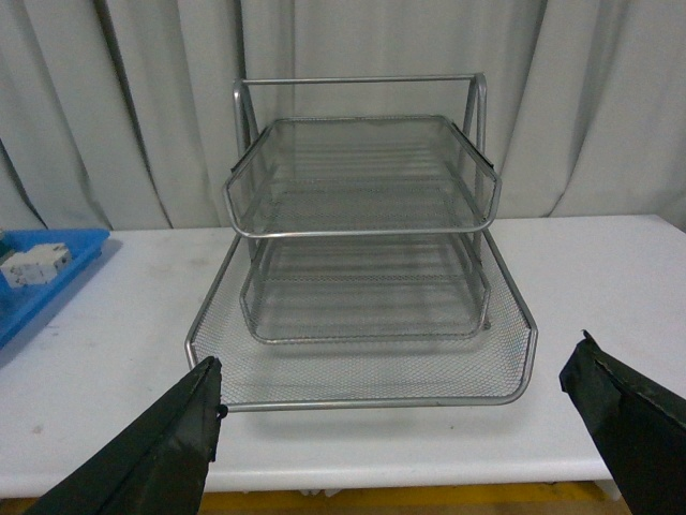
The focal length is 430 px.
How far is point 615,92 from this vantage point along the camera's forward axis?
622 millimetres

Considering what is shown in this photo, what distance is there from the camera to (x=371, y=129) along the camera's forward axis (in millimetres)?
652

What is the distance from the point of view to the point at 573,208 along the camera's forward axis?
2.446 ft

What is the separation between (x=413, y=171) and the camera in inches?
27.00

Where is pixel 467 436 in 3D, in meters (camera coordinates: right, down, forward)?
(0.114, 0.159, 0.390)

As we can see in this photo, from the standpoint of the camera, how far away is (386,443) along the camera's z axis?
1.267 feet

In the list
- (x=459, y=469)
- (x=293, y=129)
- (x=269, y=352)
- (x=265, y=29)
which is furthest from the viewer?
(x=293, y=129)

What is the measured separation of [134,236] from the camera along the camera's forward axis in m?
0.756

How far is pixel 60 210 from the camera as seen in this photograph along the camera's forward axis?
2.402 feet

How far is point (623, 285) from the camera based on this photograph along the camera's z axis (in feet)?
1.920

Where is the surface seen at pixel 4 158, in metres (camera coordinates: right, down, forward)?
(-0.540, -0.167, 0.674)

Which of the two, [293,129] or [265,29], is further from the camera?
[293,129]

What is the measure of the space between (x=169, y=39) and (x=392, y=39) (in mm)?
307

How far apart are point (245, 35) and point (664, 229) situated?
73.3 cm

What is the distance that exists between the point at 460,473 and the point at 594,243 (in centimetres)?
49.1

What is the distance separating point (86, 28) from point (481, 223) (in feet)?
1.880

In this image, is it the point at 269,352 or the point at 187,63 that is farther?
the point at 187,63

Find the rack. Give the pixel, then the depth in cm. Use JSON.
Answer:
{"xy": [358, 231], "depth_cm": 38.9}
